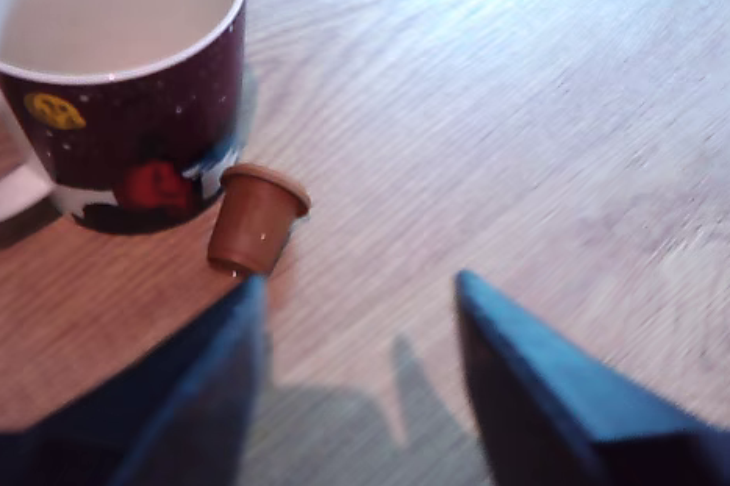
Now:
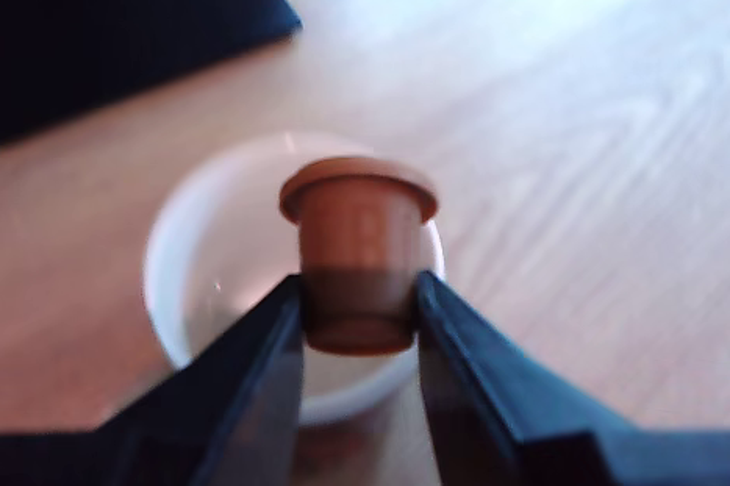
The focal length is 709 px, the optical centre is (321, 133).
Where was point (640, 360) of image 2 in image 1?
[470, 142]
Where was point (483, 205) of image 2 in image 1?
[332, 31]
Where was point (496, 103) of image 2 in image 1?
out of view
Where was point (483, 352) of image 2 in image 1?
on the gripper
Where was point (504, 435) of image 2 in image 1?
on the gripper
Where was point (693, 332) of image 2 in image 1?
[520, 120]
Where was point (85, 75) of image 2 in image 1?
out of view
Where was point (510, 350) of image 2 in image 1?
on the gripper
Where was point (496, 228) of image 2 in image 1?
[343, 48]
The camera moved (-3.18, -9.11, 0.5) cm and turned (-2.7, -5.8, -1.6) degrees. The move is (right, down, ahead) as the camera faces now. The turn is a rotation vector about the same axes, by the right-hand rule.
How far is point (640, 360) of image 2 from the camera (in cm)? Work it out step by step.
Match in image 1: (470, 142)
Lens distortion: small
Corrected for the turn = (470, 142) rotated by (2.7, 5.8, 1.6) degrees = (547, 114)
Shift in y = 114 - 360 = -246 px
Pixels from centre = 114 - 133 = -19 px
Depth = (focal length * move down - pixels from centre * move ahead) / shift = (709 * (-9.11) - (-19) * 0.5) / (-246) = (-6458.99 - (-9.5)) / (-246) = -6449.49 / (-246) = 26.2 cm
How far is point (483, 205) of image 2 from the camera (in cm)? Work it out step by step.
Match in image 1: (332, 31)
Lens distortion: small
Corrected for the turn = (332, 31) rotated by (2.7, 5.8, 1.6) degrees = (408, -3)
Shift in y = -3 - 205 = -208 px
Pixels from centre = -3 - 133 = -136 px
Depth = (focal length * move down - pixels from centre * move ahead) / shift = (709 * (-9.11) - (-136) * 0.5) / (-208) = (-6458.99 - (-68)) / (-208) = -6390.99 / (-208) = 30.7 cm
